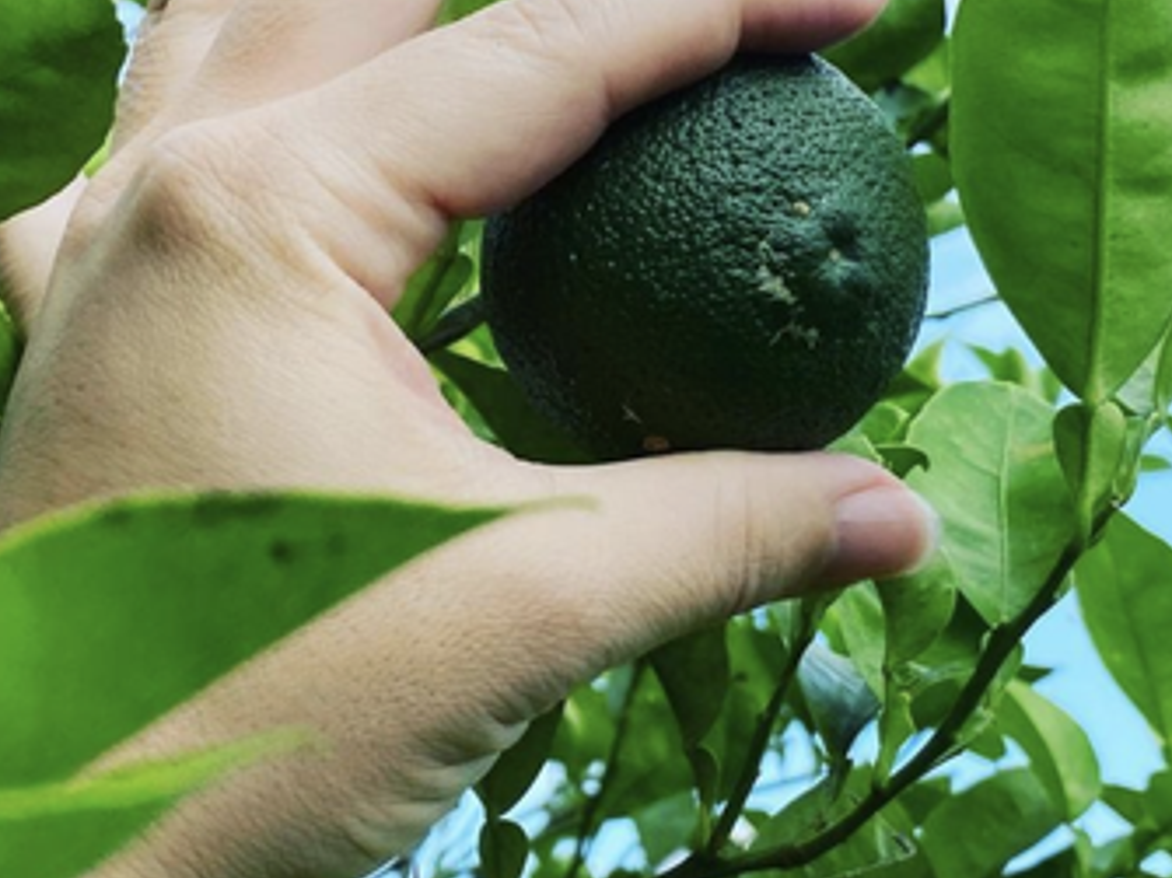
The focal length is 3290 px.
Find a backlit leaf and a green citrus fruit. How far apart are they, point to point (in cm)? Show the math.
Backlit leaf: at (1093, 96), depth ≈ 40.4 cm
Green citrus fruit: at (718, 267), depth ≈ 42.8 cm
Gap across the image ≈ 4.8 cm
Depth gap = 42.8 - 40.4 = 2.4 cm
Straight-line distance = √(gap across the image² + depth gap²) = √(4.8² + 2.4²) = 5.4 cm
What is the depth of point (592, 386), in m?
0.44
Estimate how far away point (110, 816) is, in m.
0.22
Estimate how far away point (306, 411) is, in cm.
40.1
